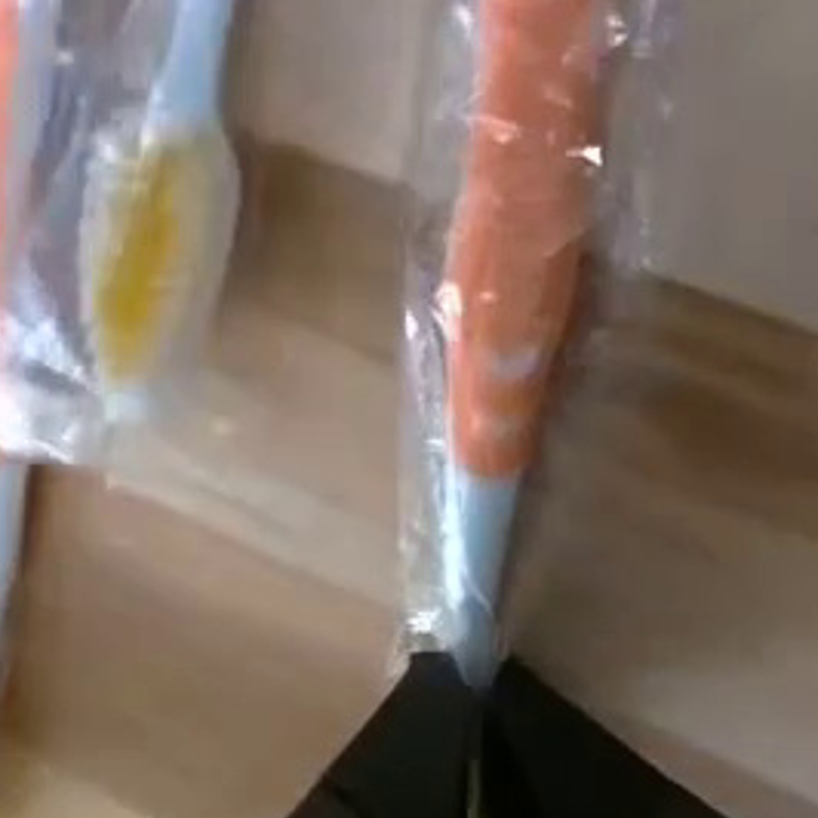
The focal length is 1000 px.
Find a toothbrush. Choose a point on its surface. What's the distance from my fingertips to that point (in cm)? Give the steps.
Where the fingertips would meet: pixel (494, 709), depth ≈ 11.0 cm
Toothbrush: pixel (533, 121), depth ≈ 9.1 cm
Forward = object depth − fingertip depth = 9.1 − 11.0 = -1.9 cm
Right of the fingertips ≈ 0.2 cm
Down from the fingertips ≈ -5.7 cm
Distance = √(forward² + right² + down²) = √((-1.9)² + 0.2² + (-5.7)²) = 6.0 cm
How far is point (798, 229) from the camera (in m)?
0.088
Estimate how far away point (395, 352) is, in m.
0.104
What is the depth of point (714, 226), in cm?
9.0
